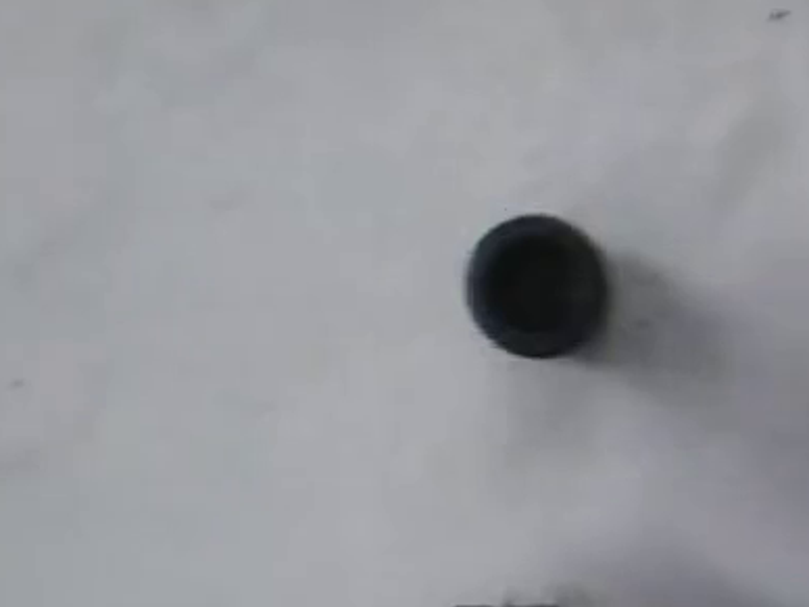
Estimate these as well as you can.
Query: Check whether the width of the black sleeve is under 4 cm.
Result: yes
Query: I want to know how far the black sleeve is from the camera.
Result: 12.9 cm
